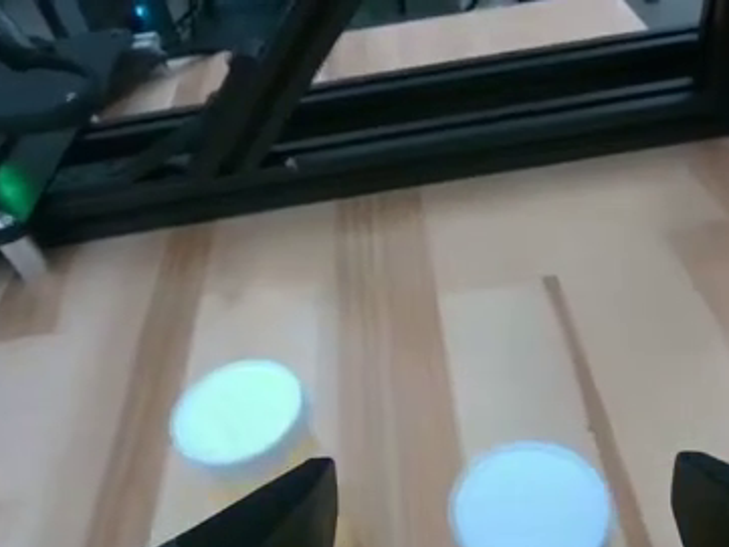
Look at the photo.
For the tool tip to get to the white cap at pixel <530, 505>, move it 5 millimetres to the right, 3 millimetres down and 2 millimetres back.
